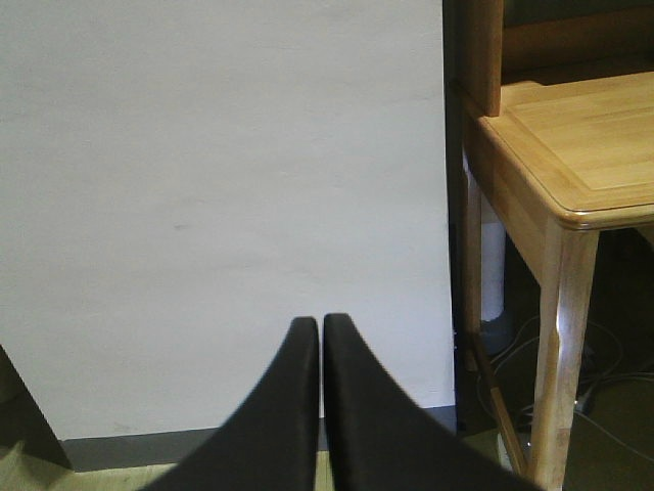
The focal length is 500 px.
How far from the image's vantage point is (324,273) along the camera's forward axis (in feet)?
2.954

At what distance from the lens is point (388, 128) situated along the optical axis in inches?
30.00

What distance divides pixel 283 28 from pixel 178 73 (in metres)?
0.163

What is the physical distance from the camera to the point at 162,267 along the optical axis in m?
0.892

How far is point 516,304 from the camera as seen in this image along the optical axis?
134.0cm

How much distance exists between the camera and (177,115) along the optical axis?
0.751 m

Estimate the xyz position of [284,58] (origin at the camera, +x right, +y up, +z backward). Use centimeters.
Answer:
(-4.4, 23.1, -71.1)

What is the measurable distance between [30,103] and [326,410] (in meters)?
0.789

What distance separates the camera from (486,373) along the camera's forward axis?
111.2 cm

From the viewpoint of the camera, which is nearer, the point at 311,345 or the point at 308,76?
the point at 311,345

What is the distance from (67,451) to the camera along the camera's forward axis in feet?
3.652

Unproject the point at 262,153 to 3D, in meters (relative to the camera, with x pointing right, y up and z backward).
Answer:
(-0.084, 0.108, -0.783)

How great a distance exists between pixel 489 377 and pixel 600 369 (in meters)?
0.352

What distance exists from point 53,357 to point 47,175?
40.0cm

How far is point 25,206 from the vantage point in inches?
32.72

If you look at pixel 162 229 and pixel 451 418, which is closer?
pixel 162 229

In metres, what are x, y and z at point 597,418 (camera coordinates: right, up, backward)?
(0.629, -0.436, -1.144)

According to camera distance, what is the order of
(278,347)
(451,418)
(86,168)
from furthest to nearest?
(451,418), (278,347), (86,168)

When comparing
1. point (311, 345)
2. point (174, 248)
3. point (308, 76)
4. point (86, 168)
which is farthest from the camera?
point (174, 248)

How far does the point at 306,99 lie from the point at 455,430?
0.799 meters

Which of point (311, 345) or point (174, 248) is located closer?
point (311, 345)

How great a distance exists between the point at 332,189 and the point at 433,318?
1.099 ft

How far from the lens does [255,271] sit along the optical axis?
897 mm
